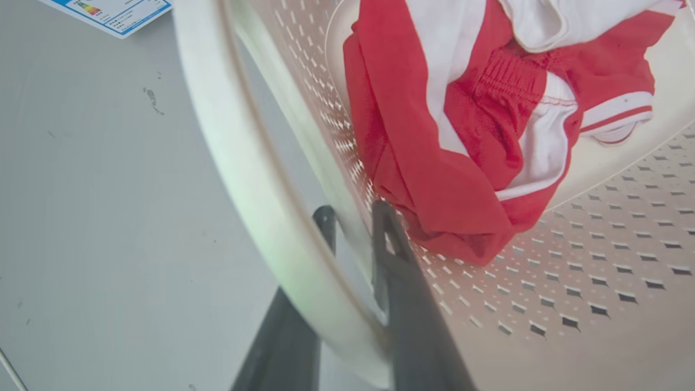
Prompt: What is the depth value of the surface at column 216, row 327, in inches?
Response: about 18.1 inches

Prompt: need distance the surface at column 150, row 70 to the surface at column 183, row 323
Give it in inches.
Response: about 13.3 inches

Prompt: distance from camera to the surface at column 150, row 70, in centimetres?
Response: about 43.0 centimetres

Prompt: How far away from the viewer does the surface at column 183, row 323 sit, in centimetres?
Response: about 46.7 centimetres

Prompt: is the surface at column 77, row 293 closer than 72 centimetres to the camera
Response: yes

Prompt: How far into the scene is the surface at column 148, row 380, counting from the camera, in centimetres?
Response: about 48.3 centimetres

